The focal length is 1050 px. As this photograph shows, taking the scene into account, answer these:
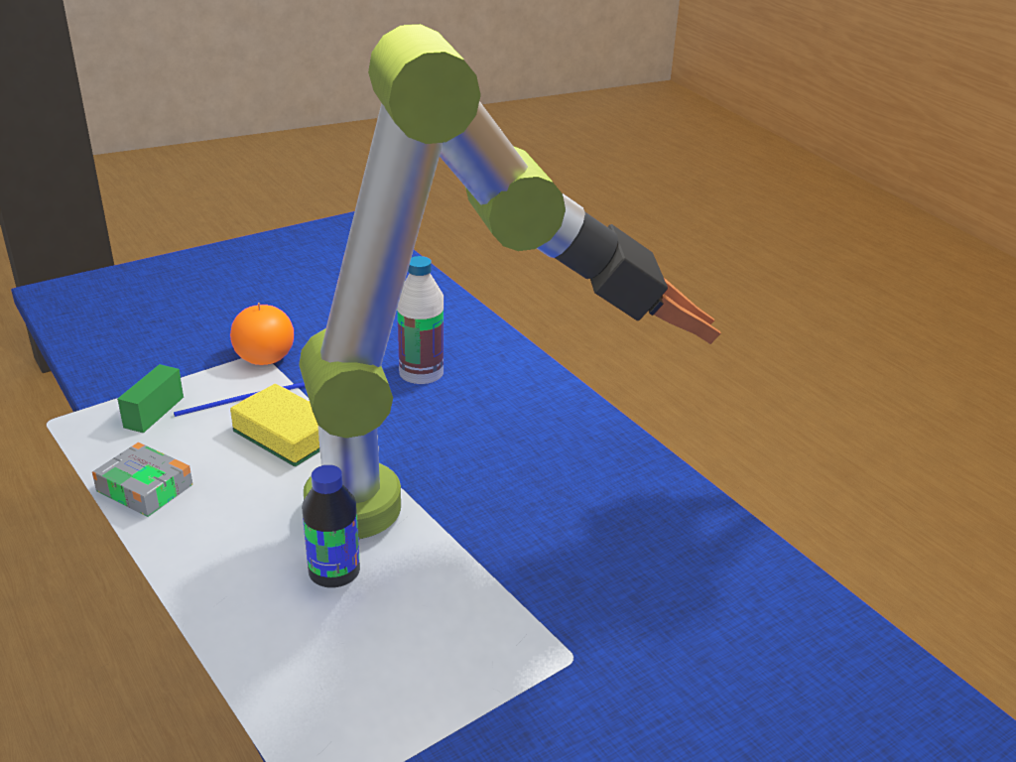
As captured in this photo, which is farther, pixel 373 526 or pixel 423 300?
pixel 423 300

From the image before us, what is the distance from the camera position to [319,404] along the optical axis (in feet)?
3.42

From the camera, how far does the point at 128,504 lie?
1.17m

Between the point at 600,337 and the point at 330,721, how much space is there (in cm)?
233.5

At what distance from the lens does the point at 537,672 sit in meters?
1.00

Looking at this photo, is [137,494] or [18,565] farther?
[18,565]

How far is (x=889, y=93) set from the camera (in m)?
4.11

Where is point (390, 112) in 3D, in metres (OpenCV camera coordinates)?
(-0.102, -0.234, 0.915)

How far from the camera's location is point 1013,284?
3576 millimetres

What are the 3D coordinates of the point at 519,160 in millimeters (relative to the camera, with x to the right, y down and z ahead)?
(11, -220, 1047)

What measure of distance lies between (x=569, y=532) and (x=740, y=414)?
5.905 ft

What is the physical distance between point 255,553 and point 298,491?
108 mm

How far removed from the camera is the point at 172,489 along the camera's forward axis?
1.18 metres

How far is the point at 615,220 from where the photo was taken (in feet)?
12.84

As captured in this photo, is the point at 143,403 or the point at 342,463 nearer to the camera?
the point at 342,463

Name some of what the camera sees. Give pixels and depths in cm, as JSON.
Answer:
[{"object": "bottle", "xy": [330, 529], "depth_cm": 103.9}]

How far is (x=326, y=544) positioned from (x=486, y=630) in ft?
0.59

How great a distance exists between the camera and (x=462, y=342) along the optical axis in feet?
4.92
